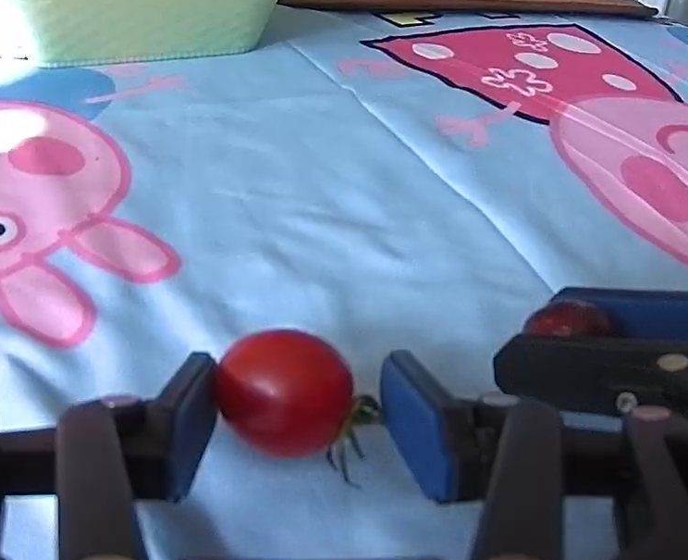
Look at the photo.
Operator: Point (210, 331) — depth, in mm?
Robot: 197
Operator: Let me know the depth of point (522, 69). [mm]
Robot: 399
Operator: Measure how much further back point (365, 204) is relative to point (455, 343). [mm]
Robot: 50
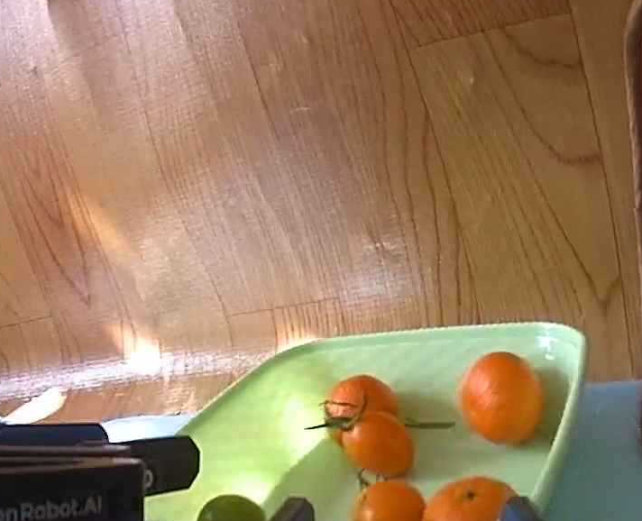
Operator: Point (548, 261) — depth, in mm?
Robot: 380
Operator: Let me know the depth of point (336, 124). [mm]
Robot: 388
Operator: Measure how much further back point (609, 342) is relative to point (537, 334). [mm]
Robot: 60
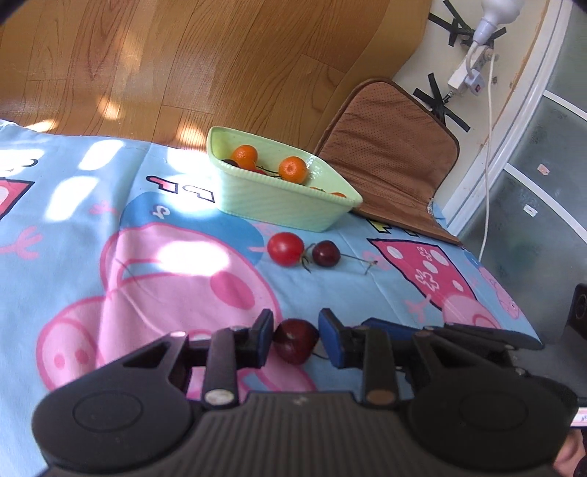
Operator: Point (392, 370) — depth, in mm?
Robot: 71
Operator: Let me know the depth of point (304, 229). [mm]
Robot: 300
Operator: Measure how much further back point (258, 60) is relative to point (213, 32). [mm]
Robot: 56
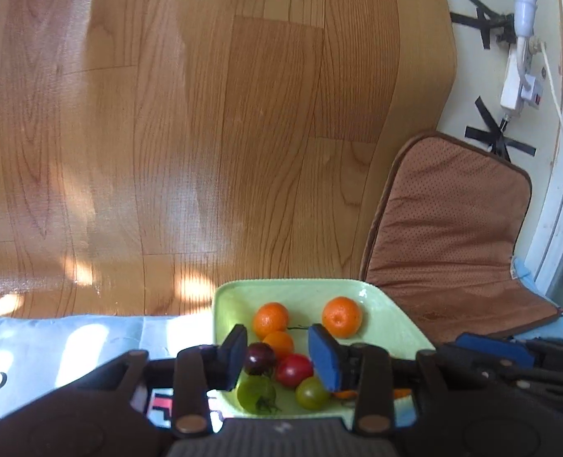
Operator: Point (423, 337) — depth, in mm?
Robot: 230
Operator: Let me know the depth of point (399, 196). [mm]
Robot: 373
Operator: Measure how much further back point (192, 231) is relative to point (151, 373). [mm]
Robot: 260
